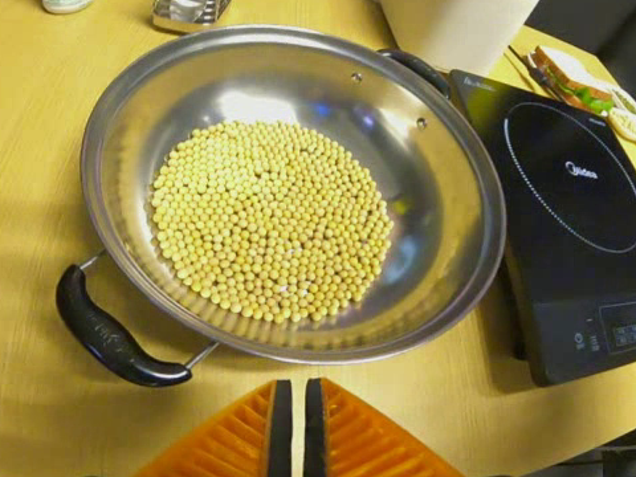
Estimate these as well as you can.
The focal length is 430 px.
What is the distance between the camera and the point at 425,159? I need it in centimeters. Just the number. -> 32.1
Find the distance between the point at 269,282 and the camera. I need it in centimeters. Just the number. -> 26.8
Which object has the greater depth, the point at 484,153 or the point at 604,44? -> point at 604,44
